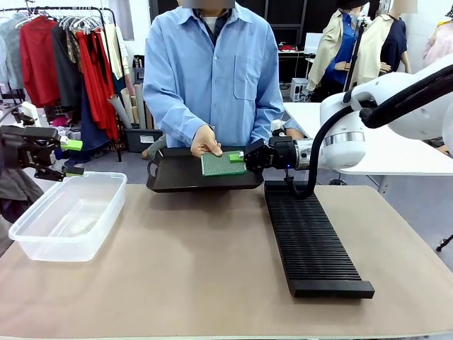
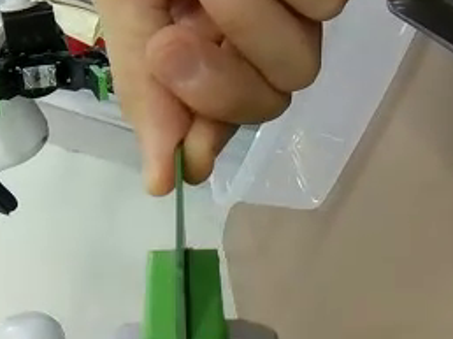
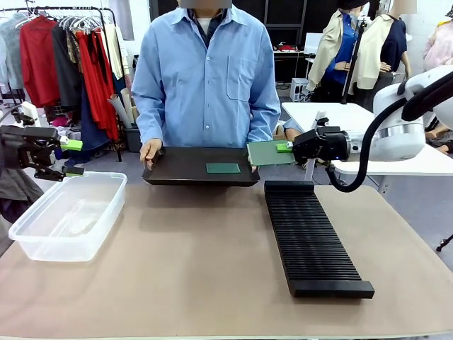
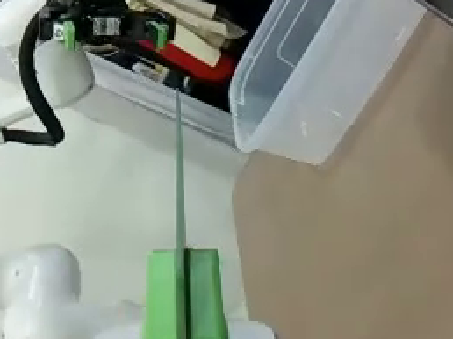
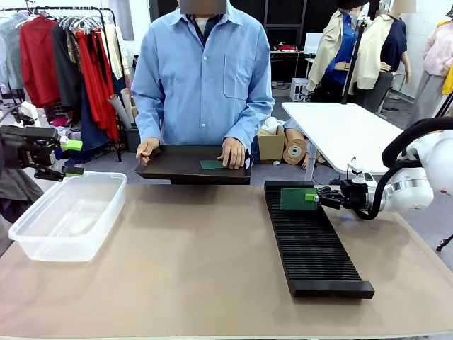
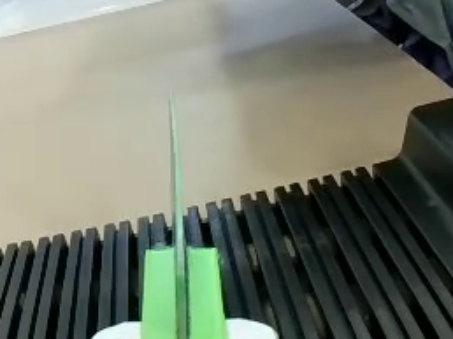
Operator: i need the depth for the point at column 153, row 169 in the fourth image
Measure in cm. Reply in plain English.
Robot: Looking through the camera, the point at column 153, row 169 in the fourth image is about 201.6 centimetres away.
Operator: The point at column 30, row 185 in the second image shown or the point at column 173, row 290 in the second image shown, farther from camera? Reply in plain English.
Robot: Checking the point at column 30, row 185 in the second image shown against the point at column 173, row 290 in the second image shown, the farther from the camera turns out to be the point at column 30, row 185 in the second image shown.
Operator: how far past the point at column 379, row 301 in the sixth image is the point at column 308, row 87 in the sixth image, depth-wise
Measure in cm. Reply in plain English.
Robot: How much farther the point at column 308, row 87 in the sixth image is than the point at column 379, row 301 in the sixth image from the camera: 22.2 centimetres.
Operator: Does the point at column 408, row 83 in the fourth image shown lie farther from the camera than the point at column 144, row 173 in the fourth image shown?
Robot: No.
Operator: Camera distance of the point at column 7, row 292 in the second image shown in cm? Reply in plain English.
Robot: The point at column 7, row 292 in the second image shown appears at a camera distance of 199.1 centimetres.
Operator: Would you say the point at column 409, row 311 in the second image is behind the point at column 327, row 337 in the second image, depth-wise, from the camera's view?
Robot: No.
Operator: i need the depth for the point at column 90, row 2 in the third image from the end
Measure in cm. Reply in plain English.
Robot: Measured from the camera, the point at column 90, row 2 in the third image from the end is 69.1 centimetres away.
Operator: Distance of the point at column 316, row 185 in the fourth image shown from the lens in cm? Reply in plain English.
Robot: The distance from the camera to the point at column 316, row 185 in the fourth image shown comes out to 74.6 centimetres.
